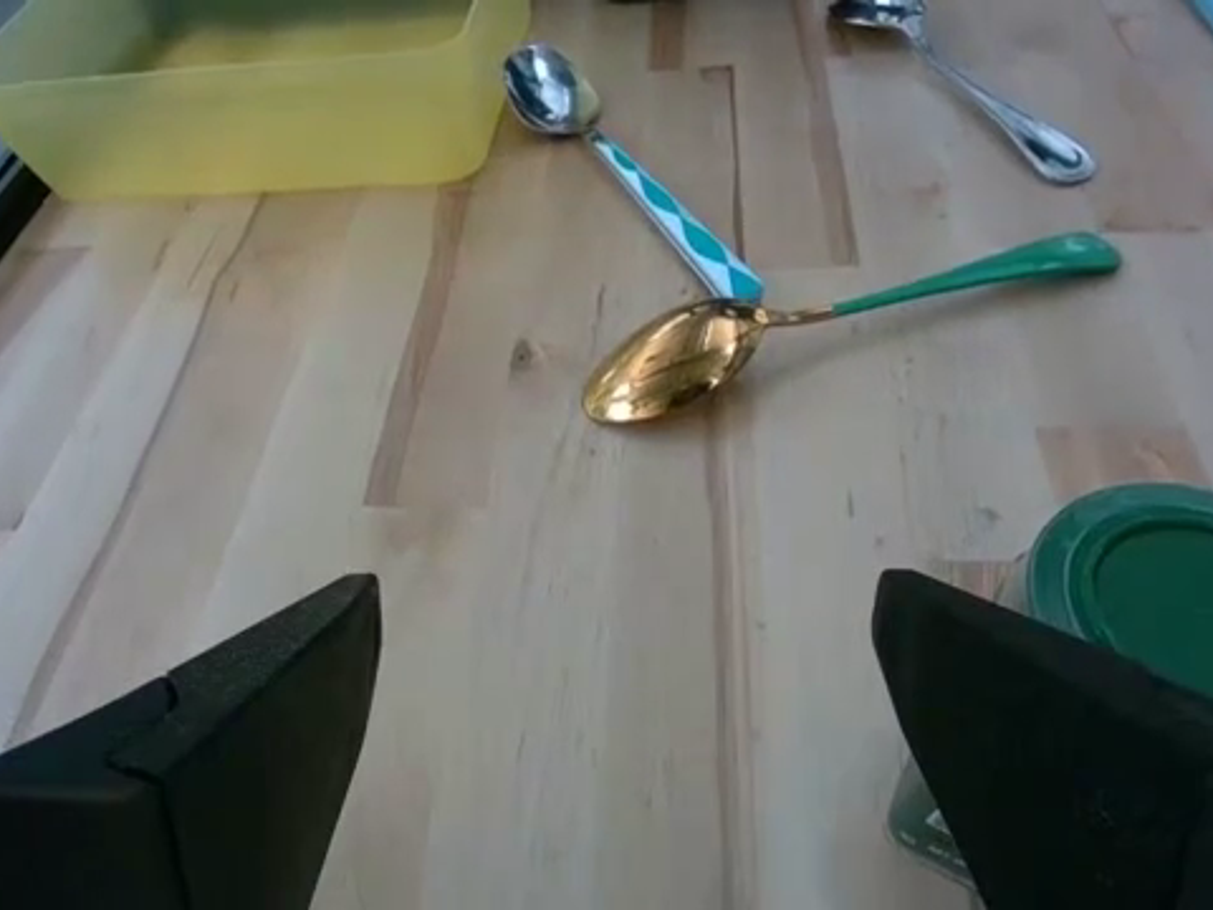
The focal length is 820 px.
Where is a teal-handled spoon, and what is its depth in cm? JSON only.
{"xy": [675, 362], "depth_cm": 28.1}
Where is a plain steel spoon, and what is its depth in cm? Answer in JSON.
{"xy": [1057, 155], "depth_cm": 32.6}
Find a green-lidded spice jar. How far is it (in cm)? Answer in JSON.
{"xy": [1168, 572], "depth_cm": 11.7}
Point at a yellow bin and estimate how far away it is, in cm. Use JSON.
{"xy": [147, 97], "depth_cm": 36.0}
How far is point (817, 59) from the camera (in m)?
0.400
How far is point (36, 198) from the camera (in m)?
0.425
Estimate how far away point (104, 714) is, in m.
0.068
